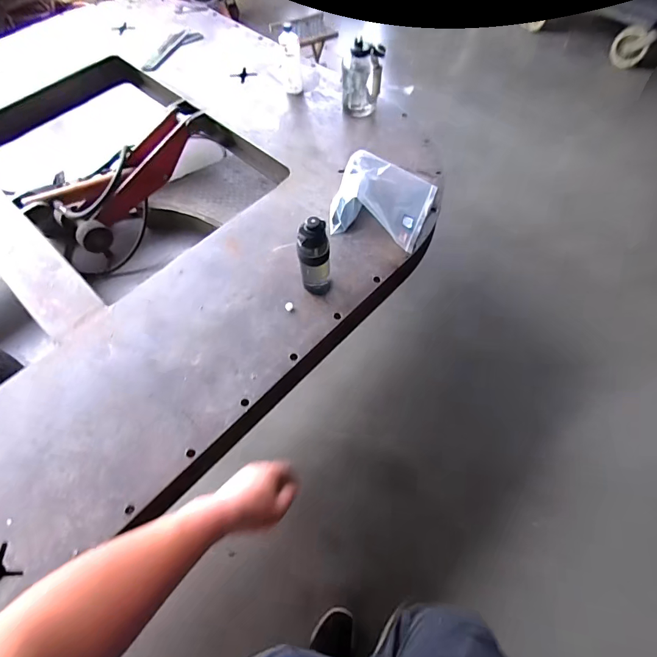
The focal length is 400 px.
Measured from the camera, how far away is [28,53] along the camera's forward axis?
5.196ft

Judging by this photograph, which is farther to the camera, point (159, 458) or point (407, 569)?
point (407, 569)

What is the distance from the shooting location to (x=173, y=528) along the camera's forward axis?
0.40 meters

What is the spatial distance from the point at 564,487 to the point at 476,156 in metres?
1.48

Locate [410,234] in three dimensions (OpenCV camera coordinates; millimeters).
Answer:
(232, -265, 1127)

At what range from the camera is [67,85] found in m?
1.57

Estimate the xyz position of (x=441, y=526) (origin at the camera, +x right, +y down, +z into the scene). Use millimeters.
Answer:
(410, 717, 1445)

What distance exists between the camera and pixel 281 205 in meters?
1.20

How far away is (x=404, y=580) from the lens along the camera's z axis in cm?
138.6

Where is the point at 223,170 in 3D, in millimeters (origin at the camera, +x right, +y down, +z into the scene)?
(-540, -812, 2045)

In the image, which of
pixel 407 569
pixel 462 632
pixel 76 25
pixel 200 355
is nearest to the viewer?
pixel 462 632

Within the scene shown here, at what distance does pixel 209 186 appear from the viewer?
1926 mm

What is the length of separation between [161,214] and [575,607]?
7.108 feet

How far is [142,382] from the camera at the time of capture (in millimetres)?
953

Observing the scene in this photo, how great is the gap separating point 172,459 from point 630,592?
153.5cm

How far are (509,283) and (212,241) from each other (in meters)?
1.34

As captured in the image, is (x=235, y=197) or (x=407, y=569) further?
(x=235, y=197)

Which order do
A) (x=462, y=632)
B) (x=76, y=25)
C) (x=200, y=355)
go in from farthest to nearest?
(x=76, y=25) > (x=200, y=355) > (x=462, y=632)

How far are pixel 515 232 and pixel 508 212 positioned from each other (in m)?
0.09

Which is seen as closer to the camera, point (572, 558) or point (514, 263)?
point (572, 558)

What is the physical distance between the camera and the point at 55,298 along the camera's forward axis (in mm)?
1089

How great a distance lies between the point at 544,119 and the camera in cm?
209.3

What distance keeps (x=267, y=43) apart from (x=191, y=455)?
5.287ft
